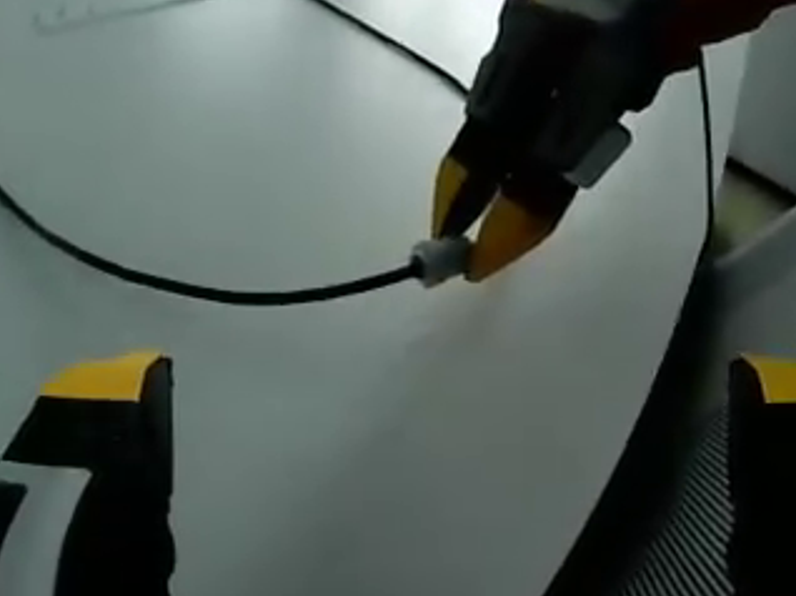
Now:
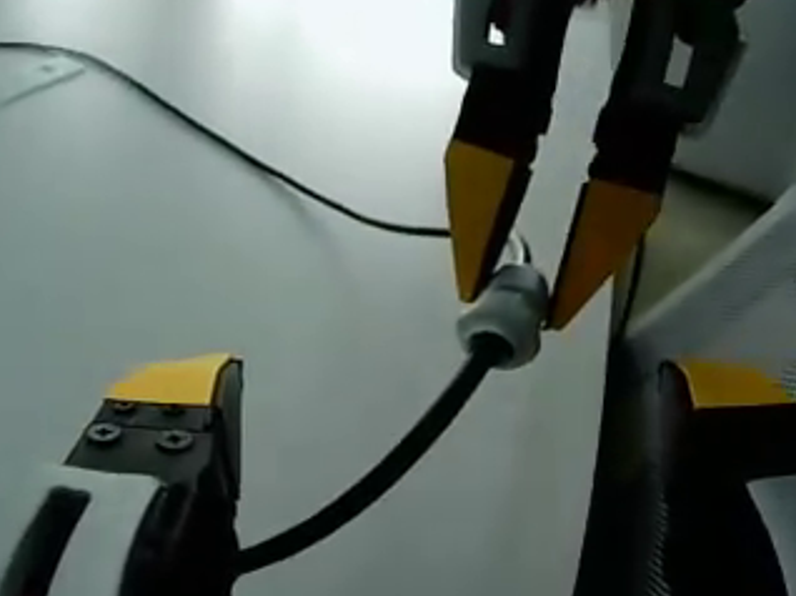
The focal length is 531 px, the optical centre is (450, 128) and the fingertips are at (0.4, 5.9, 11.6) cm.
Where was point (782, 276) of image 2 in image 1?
out of view
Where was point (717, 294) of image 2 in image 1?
[794, 238]
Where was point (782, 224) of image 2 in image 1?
out of view
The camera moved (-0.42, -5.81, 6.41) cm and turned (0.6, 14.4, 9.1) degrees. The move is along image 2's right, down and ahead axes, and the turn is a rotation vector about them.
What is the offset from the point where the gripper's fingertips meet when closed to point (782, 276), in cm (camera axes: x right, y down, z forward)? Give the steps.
Same point in image 1: out of view, so can't triangulate
Estimated depth ≈ 26.1 cm
Right of the camera ≈ 19.7 cm
Down from the camera ≈ 8.8 cm
Offset = (right, down, depth) - fingertips = (19.7, 8.8, 26.1) - (0.4, 5.9, 11.6) = (19.3, 2.9, 14.5) cm
Between the fingers? no
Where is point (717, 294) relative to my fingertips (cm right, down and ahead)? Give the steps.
Same point in image 1: (794, 238)
Lens distortion: too large to triangulate
Estimated depth ≈ 29.9 cm
Right of the camera ≈ 17.2 cm
Down from the camera ≈ 10.7 cm
Offset = (right, down, depth) - fingertips = (17.2, 10.7, 29.9) - (0.4, 5.9, 11.6) = (16.8, 4.8, 18.3) cm
Between the fingers? no
